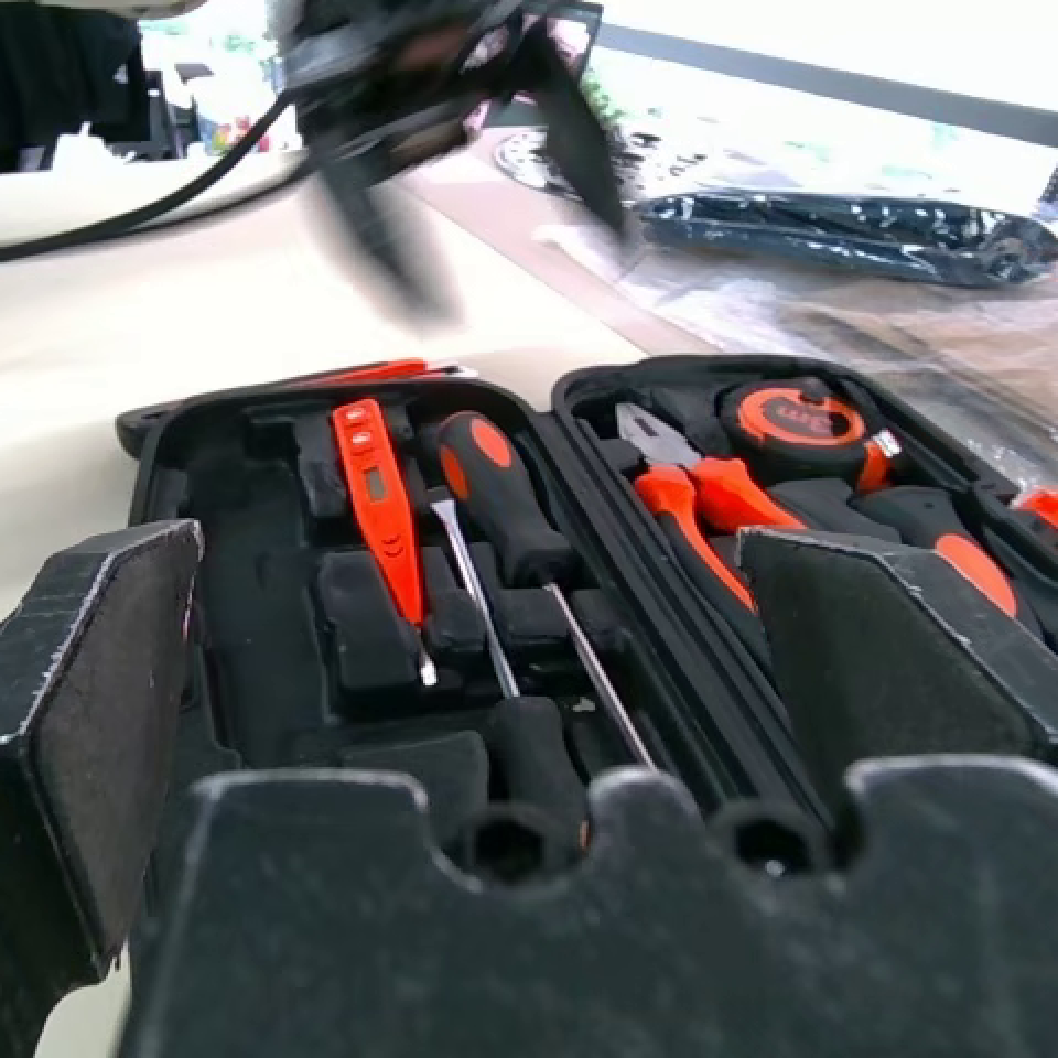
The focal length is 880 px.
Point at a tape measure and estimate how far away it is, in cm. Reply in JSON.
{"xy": [787, 428], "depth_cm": 32.4}
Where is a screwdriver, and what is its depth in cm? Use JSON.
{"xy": [483, 472], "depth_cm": 28.8}
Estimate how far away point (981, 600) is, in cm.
7.0
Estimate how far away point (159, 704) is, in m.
0.08
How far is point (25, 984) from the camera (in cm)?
6.1
